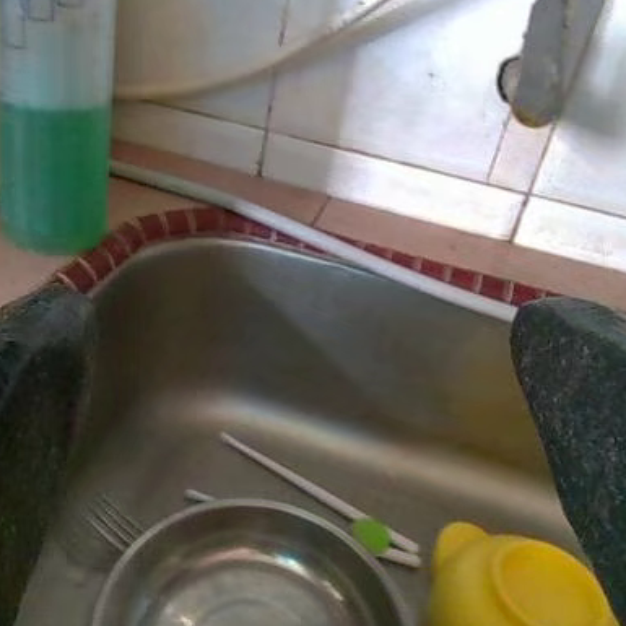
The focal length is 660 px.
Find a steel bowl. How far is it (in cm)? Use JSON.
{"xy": [241, 589], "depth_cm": 38.1}
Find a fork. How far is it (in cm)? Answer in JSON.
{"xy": [109, 517], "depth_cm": 39.7}
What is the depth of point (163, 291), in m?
0.422
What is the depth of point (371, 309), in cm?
42.1
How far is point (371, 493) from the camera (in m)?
0.450
